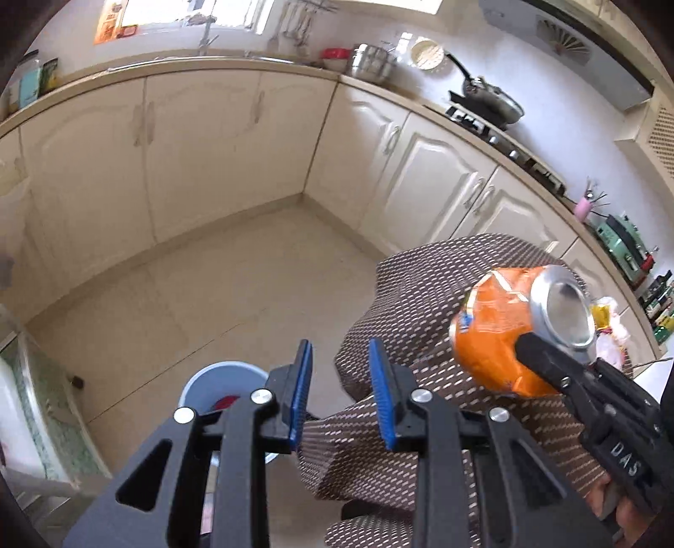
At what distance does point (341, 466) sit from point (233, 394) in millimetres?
410

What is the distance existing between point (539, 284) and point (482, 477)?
116 mm

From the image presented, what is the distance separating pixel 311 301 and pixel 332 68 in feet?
4.787

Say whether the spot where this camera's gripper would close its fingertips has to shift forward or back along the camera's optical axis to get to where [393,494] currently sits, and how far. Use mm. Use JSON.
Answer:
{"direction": "forward", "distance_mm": 99}

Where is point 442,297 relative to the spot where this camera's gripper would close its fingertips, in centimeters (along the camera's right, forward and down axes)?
(13.1, 17.8, -1.5)

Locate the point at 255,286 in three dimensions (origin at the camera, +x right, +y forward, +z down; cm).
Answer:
(-33.2, 100.3, 2.2)

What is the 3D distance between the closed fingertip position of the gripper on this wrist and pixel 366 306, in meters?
0.989

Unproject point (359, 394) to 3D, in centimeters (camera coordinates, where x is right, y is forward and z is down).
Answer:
(3.7, 43.5, 20.3)

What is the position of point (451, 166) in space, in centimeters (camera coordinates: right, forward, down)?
(43.7, 87.1, -44.4)

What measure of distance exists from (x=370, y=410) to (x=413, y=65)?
1.747 meters

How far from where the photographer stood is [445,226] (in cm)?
100.2

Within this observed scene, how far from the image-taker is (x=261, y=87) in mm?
738

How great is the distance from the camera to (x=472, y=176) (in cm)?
83.4

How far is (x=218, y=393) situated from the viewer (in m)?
0.576

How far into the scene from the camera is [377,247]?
1.288m

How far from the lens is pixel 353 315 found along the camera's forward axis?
41.70 inches

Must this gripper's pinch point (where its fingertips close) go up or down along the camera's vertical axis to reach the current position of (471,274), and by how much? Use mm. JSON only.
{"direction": "up", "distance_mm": 43}

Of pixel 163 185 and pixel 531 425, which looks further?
pixel 163 185

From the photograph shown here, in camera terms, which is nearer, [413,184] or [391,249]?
[413,184]

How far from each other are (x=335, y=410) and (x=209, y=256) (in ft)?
2.627

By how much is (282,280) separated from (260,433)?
1030 millimetres

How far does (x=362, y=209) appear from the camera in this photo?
48.98 inches

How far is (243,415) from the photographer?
0.222 ft

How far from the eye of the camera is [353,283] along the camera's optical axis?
118.6 cm

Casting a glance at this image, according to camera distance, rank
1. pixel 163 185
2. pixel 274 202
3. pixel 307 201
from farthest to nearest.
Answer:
pixel 307 201, pixel 274 202, pixel 163 185

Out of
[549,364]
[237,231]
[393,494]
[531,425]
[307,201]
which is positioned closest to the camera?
[549,364]
